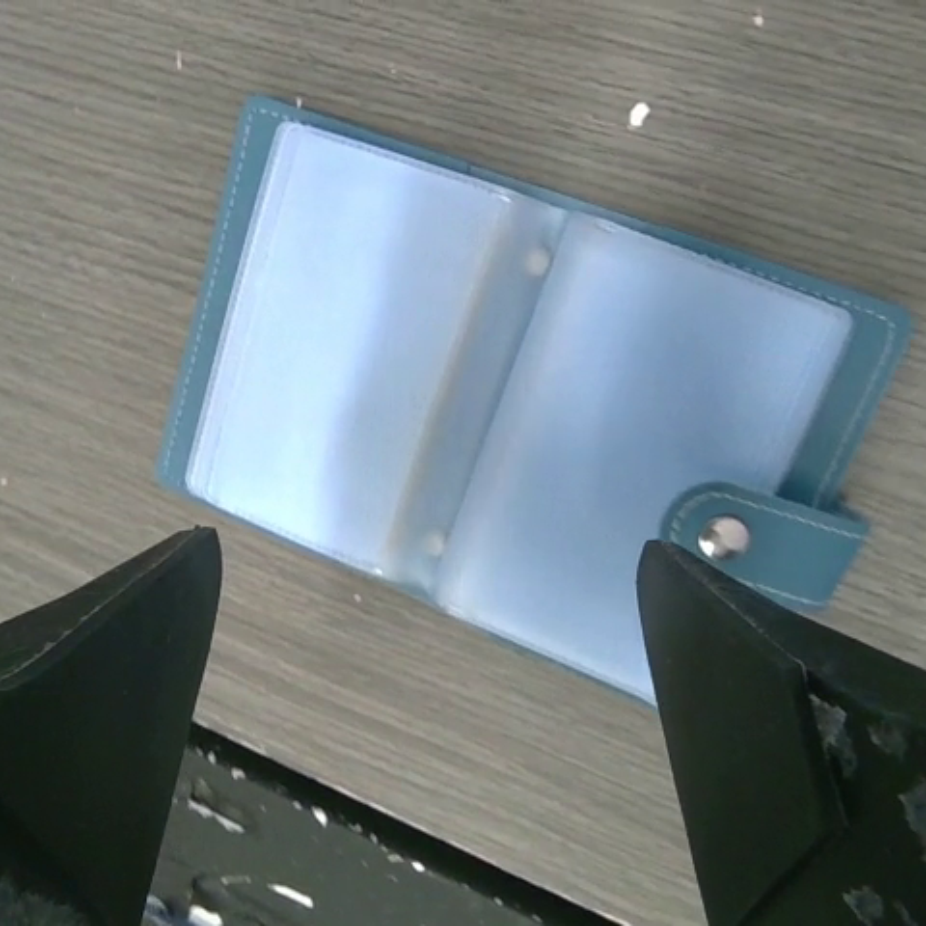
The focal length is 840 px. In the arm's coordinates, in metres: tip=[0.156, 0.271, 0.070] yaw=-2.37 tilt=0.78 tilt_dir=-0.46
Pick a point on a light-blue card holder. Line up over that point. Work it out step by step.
Light-blue card holder: at (508, 384)
Going straight down, the gripper lands at: (490, 506)
Error right in the image: about 0.004 m
Error up in the image: about 0.028 m
Image right, in the arm's axes = (cos(yaw), sin(yaw)) = (cos(-2.37), sin(-2.37)) = (-0.717, -0.697)
Image up, in the arm's axes = (-sin(yaw), cos(yaw)) = (0.697, -0.717)
Move = error right * image right + error up * image up = 0.004 * (-0.717, -0.697) + 0.028 * (0.697, -0.717) = (0.017, -0.023) m
New position = tip + move = (0.156, 0.271) + (0.017, -0.023) = (0.173, 0.248) m
Distance to move = sqrt(0.017^2 + (-0.023)^2) = 0.029 m
Lined up before the move (within 0.02 m)? 0.029 >= 0.02, so no
